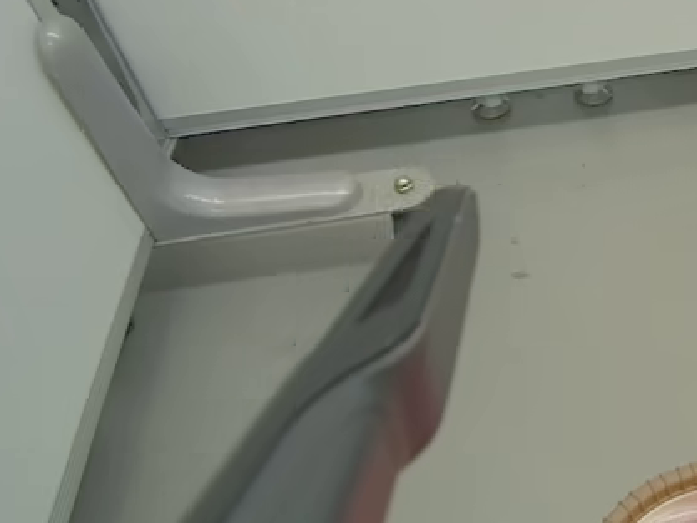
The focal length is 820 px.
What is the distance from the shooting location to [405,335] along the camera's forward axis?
85 mm

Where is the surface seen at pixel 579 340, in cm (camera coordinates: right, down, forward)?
(16.9, 6.1, 60.3)

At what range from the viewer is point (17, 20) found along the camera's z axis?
1.765 feet

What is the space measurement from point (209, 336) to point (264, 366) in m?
0.061

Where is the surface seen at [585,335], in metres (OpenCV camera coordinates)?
(0.174, 0.058, 0.603)

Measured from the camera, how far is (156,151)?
0.637 meters

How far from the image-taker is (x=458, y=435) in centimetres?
58.0

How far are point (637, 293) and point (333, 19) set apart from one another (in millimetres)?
330

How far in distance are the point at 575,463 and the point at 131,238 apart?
1.140 ft

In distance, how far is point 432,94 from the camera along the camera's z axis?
0.727 meters

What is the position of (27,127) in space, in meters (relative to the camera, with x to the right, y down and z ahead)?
(-0.180, -0.080, 0.542)

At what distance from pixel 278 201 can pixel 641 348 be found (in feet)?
0.959

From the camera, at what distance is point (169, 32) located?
0.698 meters

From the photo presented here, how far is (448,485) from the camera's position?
56.0 centimetres

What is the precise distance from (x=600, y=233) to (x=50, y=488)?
41.3cm

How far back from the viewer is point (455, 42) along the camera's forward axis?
0.684 m

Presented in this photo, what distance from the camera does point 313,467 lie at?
7.5 cm
